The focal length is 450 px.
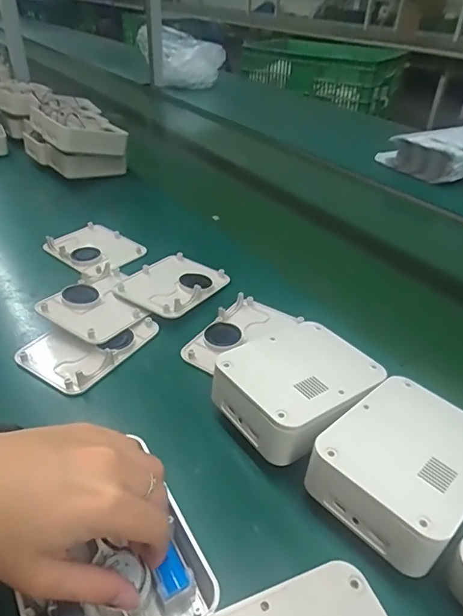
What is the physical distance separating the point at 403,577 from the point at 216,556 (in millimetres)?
125

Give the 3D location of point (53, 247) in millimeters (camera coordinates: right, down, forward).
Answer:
(-248, -85, 631)

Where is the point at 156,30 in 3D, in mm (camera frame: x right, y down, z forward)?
(-242, -897, 1463)

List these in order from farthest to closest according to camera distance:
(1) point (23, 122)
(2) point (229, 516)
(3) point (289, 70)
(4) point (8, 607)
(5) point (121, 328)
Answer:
(3) point (289, 70) → (1) point (23, 122) → (5) point (121, 328) → (2) point (229, 516) → (4) point (8, 607)

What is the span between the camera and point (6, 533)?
0.705ft

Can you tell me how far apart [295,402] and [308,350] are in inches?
2.81

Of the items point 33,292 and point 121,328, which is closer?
point 121,328

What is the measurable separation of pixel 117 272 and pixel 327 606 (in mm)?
433

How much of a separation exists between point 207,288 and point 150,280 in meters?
0.073

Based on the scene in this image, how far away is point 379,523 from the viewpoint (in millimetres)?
288

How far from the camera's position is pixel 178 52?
1.541 m

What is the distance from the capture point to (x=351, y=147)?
2028 mm

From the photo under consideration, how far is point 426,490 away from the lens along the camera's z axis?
291 mm

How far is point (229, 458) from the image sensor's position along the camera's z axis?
0.370 meters

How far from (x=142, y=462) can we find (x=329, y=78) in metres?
2.136

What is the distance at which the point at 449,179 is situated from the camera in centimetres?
89.9

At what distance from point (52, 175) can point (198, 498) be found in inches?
29.34

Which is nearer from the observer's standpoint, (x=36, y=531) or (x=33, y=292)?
(x=36, y=531)

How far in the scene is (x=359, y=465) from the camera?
0.994ft

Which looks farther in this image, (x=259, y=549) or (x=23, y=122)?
(x=23, y=122)

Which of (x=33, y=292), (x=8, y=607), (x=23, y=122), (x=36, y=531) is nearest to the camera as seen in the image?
(x=36, y=531)

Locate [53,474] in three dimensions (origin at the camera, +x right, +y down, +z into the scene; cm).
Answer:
(-8.9, 8.4, 22.8)

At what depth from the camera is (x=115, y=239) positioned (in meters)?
0.654
